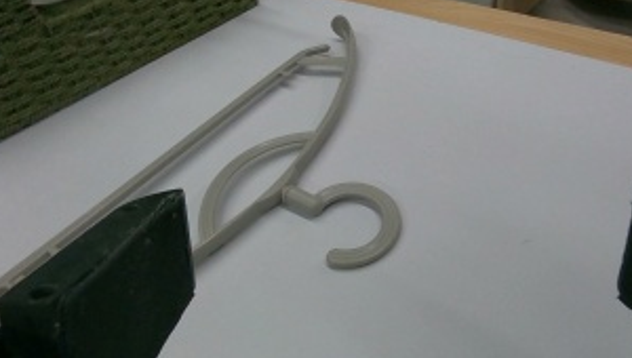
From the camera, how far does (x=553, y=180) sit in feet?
0.944

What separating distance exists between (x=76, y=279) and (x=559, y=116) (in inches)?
13.75

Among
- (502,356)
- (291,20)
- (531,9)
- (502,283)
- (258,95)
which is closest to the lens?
(502,356)

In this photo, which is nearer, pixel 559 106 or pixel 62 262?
pixel 62 262

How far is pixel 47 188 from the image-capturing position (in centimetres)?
36.8

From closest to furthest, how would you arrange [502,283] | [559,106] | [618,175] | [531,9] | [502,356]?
[502,356]
[502,283]
[618,175]
[559,106]
[531,9]

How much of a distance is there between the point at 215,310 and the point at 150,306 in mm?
194

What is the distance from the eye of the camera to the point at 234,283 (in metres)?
0.275

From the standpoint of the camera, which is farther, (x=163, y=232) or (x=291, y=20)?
(x=291, y=20)

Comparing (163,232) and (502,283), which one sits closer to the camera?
(163,232)

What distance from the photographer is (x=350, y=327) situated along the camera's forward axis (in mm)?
241

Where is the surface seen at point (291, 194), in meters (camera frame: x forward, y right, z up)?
(0.306, -0.015, -0.010)

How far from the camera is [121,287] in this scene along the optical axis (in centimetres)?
7.2

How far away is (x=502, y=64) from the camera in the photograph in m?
0.394

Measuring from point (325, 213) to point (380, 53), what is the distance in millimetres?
205

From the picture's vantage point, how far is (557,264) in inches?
9.60

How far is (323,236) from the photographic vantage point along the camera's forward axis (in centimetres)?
28.8

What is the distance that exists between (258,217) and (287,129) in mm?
94

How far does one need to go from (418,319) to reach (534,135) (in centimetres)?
17.2

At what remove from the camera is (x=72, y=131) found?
1.382 feet

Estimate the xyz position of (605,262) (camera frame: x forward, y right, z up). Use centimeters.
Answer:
(24.0, 16.2, -4.7)

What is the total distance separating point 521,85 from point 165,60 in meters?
0.354

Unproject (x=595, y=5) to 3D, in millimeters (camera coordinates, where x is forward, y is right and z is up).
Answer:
(1632, 1064, 665)
